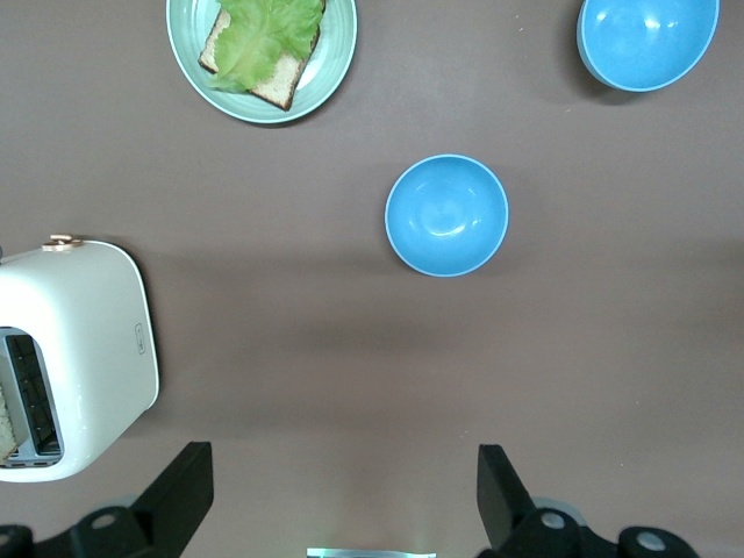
Question: If the toaster were moved farther out on its current side of the gripper, which way would it go in the image, left or right? Return JSON.
Answer: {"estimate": "left"}

Question: Seen from the wrist camera, if a straight sideways move brings the gripper against the toaster, which side of the toaster, left or right, stays untouched? Return JSON.
Answer: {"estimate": "left"}

